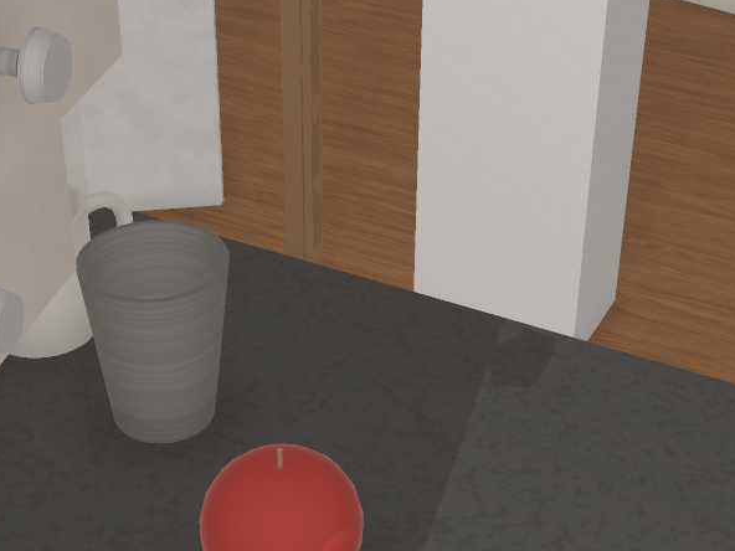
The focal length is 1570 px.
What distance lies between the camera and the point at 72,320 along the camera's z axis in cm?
91.7

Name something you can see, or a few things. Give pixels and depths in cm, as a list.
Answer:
- cup (162, 334): 80.5 cm

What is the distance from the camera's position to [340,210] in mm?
2743

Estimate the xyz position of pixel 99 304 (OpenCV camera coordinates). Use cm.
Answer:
(-13.6, 1.5, 80.2)

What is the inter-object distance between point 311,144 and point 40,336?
4.665 feet

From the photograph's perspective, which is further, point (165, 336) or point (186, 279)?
point (186, 279)

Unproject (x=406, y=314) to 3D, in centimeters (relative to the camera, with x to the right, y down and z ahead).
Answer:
(2.4, 2.4, 96.1)

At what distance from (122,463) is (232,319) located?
144 mm

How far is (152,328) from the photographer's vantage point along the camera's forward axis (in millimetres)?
802

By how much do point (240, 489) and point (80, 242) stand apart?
23.6 centimetres

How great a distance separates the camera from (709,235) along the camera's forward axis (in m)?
2.685

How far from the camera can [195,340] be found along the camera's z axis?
819 mm

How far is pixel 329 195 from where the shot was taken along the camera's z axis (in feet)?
9.138

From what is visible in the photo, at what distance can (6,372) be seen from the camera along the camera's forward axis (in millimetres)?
908

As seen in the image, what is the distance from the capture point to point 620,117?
2.247m

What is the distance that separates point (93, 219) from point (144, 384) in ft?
0.826

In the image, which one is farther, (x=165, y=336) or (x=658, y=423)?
(x=658, y=423)
